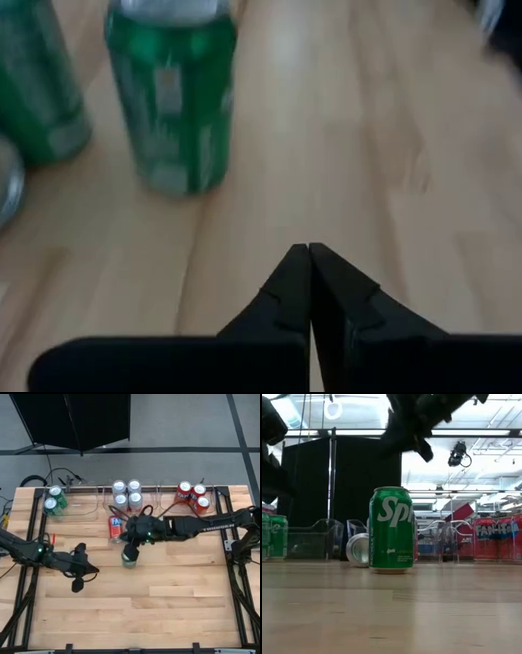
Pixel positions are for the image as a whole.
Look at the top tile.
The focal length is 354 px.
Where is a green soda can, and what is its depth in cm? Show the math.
Position in the image: (173, 98)
Opposite edges: (120, 98), (232, 98)
Span in pixels = 232 - 120 = 112 px
True span ≈ 5.8 cm
Distance = focal length × true span / span in pixels = 354 × 5.8 / 112 = 18.3 cm
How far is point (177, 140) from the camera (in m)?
0.195
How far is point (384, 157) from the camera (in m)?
0.298
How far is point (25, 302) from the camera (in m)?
0.188
